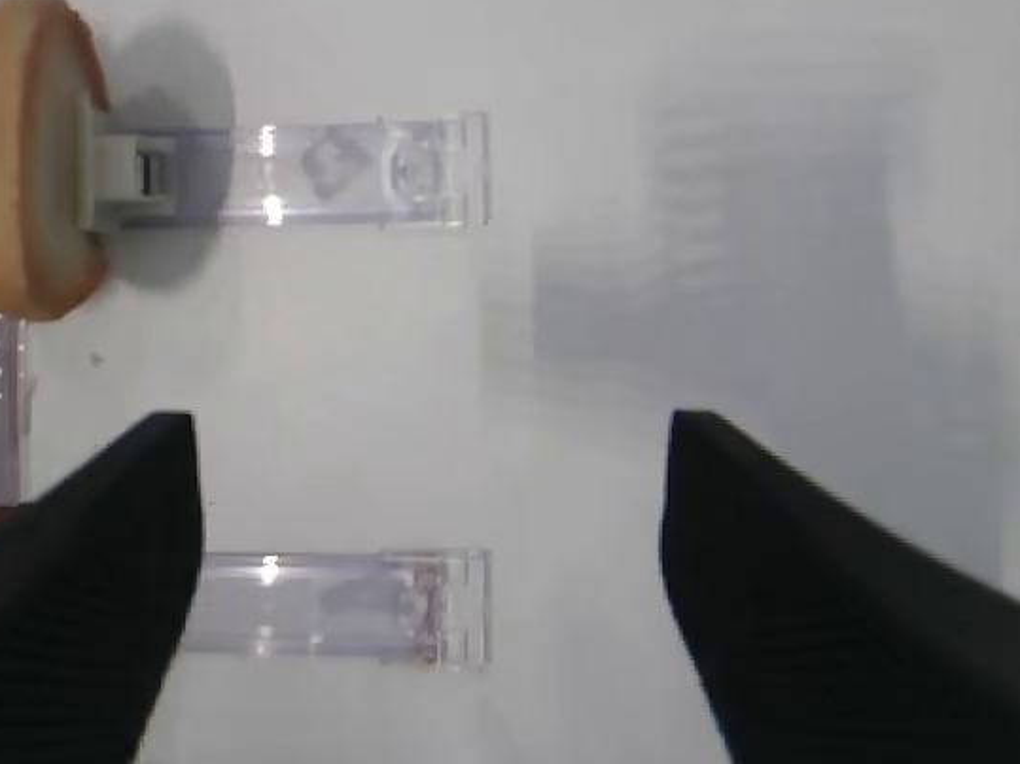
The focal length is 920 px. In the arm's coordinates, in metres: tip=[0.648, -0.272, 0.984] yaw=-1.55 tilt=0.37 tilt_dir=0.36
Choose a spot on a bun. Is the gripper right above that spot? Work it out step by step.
Bun: at (21, 69)
Spot straight below the gripper: (499, 337)
Gap right in the image ≈ -0.116 m
Gap up in the image ≈ 0.074 m
Image right, in the arm's axes = (cos(yaw), sin(yaw)) = (cos(-1.55), sin(-1.55)) = (0.021, -1.000)
Image up, in the arm's axes = (-sin(yaw), cos(yaw)) = (1.000, 0.021)
Move = gap right * image right + gap up * image up = -0.116 * (0.021, -1.000) + 0.074 * (1.000, 0.021) = (0.072, 0.118) m
New position = tip + move = (0.648, -0.272) + (0.072, 0.118) = (0.720, -0.154) m
Distance to move = sqrt(0.072^2 + 0.118^2) = 0.138 m
Lined up (within 0.02 m)? 0.138 >= 0.02, so no
